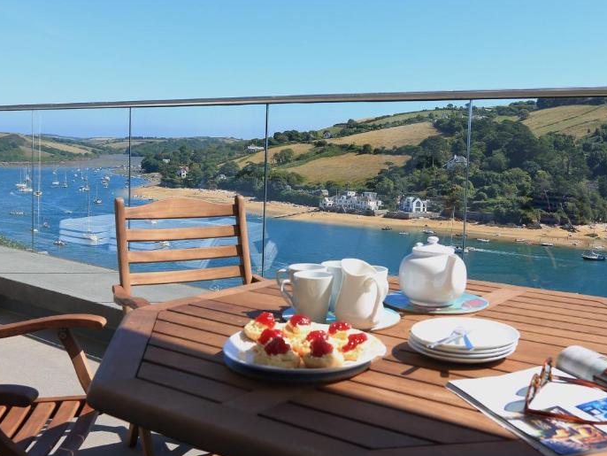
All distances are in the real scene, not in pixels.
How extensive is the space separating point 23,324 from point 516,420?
147 cm

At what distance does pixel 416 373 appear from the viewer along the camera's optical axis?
1092 mm

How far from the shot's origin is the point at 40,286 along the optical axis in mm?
4235

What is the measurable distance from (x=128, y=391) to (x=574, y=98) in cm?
218

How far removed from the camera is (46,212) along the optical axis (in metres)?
5.18

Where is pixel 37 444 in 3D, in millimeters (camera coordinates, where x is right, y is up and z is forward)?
(-627, -514, 1562)

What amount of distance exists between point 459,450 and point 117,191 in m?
3.97

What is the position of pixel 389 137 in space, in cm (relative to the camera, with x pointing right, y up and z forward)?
(44, 46, 318)

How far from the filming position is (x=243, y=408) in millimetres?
944

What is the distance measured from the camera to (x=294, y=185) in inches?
141

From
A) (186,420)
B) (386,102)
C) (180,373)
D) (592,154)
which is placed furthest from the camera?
(386,102)

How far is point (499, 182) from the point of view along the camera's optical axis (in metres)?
2.79

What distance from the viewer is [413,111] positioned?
303cm

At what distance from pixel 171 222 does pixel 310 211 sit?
86 cm

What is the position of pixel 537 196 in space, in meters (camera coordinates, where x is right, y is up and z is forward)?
(1.03, 0.14, 2.70)

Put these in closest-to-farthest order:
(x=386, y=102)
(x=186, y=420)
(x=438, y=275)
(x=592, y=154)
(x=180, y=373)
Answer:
1. (x=186, y=420)
2. (x=180, y=373)
3. (x=438, y=275)
4. (x=592, y=154)
5. (x=386, y=102)

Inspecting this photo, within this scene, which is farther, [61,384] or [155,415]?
[61,384]

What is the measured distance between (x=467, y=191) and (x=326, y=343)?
6.50ft

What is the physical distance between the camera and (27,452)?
60.5 inches

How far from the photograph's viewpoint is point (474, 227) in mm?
2823

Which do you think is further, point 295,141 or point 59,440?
point 295,141

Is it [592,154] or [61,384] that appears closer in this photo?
[592,154]

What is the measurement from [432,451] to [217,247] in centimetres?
169
